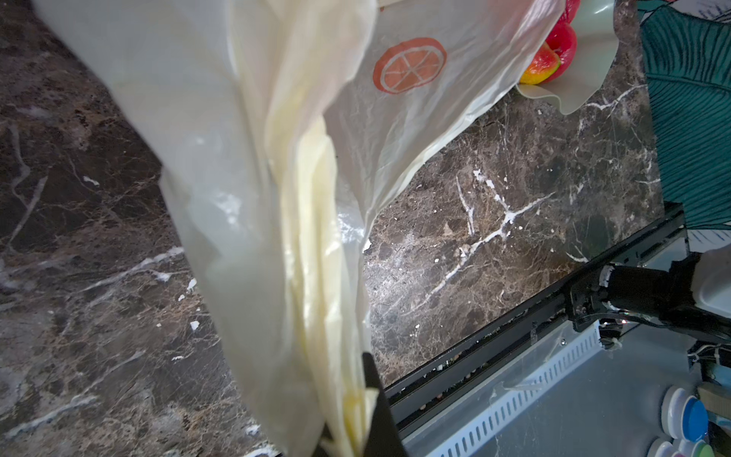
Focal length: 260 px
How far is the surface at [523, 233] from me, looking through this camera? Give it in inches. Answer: Depth: 13.6 in.
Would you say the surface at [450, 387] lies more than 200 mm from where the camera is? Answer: yes
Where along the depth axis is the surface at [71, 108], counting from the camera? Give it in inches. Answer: 7.0 in from the camera.
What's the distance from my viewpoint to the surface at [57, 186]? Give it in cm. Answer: Roughly 17.5 cm from the viewpoint.
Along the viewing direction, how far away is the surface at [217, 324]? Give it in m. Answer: It's roughly 0.205 m from the lens.
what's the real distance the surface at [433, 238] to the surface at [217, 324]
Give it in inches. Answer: My estimate is 8.8 in.
